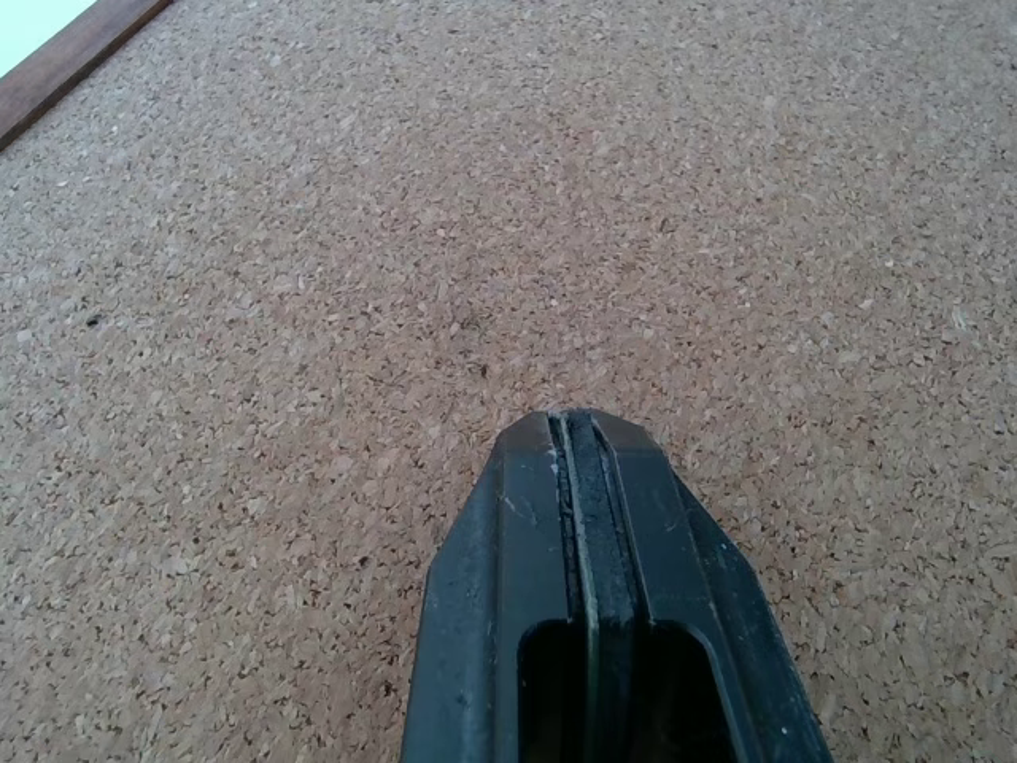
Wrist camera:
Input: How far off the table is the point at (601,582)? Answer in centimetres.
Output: 3.6
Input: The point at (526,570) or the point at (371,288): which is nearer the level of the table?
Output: point at (371,288)
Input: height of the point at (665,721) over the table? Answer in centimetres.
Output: 3.0
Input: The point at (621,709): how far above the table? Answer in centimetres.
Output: 3.0
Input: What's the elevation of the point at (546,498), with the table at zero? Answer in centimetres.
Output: 3.1
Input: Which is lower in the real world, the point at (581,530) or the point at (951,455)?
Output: point at (951,455)
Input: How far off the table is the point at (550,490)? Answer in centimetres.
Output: 3.0
